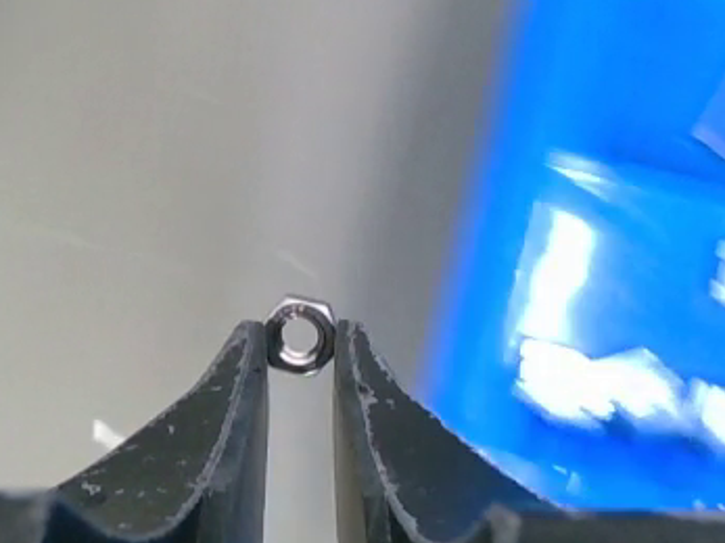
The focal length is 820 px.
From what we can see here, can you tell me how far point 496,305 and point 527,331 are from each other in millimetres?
13

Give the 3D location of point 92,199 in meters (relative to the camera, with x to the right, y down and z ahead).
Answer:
(-0.092, -0.025, 0.274)

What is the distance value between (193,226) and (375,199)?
62mm

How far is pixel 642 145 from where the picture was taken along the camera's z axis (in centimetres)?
27.2

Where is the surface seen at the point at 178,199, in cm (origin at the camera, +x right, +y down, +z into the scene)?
(-6.3, -2.5, 27.5)

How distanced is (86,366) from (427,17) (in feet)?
0.55

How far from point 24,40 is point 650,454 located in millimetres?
248

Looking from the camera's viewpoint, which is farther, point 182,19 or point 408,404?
point 182,19

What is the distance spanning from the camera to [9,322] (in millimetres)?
279

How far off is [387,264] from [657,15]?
12.0cm

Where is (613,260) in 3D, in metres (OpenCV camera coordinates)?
(0.083, -0.004, 0.278)

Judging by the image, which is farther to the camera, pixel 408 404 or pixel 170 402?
pixel 170 402

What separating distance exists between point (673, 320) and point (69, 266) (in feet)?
0.68

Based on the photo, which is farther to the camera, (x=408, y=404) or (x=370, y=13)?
(x=370, y=13)

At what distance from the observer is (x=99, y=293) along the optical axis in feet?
0.91

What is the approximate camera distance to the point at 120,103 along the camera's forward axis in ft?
0.89

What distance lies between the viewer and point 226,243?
278 mm

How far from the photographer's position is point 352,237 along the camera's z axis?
27.8 centimetres

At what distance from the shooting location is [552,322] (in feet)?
0.92

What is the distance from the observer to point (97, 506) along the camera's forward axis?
0.231ft

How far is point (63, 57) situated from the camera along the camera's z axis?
267mm
